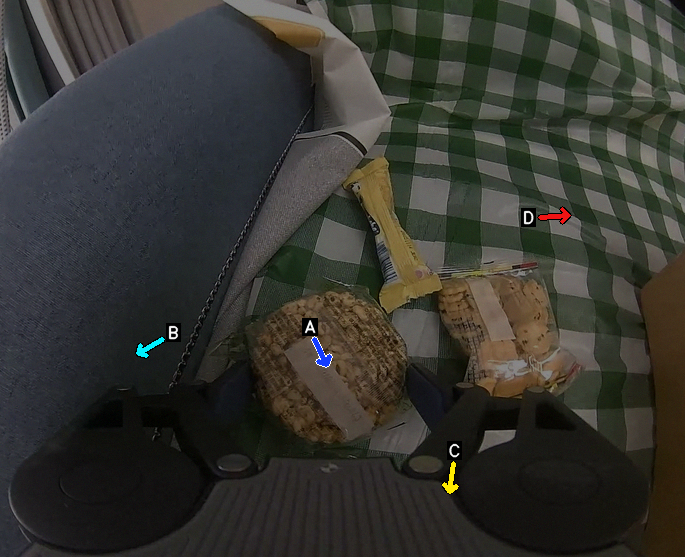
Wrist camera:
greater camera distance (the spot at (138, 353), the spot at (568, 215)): spot at (568, 215)
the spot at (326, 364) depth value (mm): 141
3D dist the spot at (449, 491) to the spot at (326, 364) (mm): 94
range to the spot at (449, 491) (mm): 51
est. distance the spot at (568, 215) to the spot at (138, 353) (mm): 334
